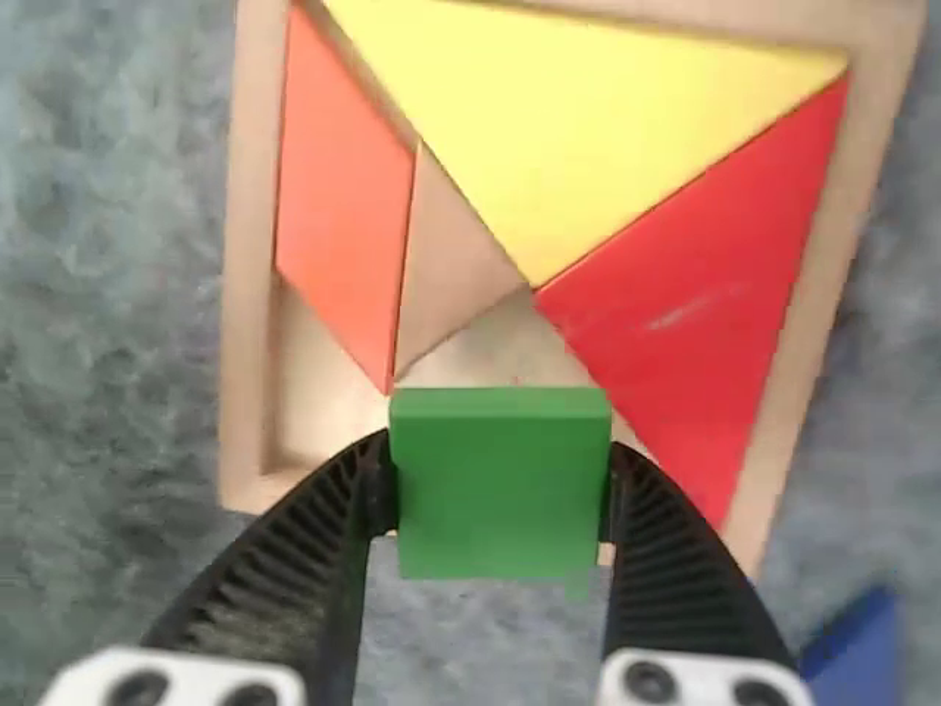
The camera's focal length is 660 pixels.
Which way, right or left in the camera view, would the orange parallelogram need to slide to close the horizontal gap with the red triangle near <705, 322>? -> right
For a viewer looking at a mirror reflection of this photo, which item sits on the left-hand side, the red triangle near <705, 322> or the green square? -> the red triangle
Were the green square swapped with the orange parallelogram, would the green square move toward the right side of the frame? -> no
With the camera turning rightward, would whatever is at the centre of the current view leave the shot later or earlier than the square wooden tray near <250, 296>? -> later
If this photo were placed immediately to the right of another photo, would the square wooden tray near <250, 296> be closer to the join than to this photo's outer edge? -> yes
